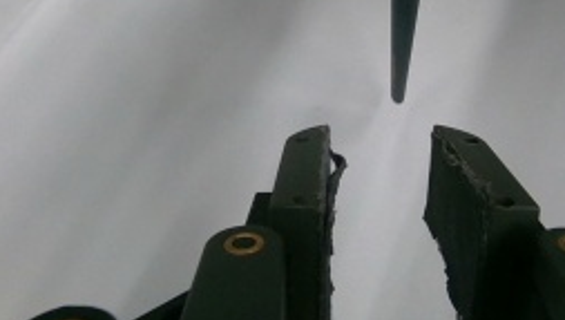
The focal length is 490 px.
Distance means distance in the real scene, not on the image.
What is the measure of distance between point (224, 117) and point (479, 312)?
13.9cm

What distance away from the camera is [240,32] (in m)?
0.211

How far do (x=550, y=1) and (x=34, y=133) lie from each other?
235 mm

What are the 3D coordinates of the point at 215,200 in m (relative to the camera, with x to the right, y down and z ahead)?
(-0.024, 0.015, 0.186)

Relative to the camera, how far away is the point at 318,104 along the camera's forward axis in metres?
0.199

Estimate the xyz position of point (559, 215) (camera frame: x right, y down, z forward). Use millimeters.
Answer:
(111, 23, 183)

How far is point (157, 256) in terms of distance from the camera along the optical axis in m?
0.179

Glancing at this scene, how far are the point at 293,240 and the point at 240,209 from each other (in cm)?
10.8

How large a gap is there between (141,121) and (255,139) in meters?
0.045

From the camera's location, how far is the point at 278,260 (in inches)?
2.65

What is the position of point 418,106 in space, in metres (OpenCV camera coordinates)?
(0.058, -0.023, 0.199)

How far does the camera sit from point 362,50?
0.208 meters

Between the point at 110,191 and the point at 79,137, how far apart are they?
2.6 cm

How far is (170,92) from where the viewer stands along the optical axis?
200mm

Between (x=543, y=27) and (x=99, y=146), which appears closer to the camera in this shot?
(x=99, y=146)

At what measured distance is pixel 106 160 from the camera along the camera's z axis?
0.191 meters

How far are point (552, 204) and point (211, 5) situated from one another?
0.549 ft

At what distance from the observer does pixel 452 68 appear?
0.206m

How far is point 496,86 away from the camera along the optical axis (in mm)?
203

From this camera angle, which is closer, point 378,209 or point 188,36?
point 378,209

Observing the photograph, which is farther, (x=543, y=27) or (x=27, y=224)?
(x=543, y=27)
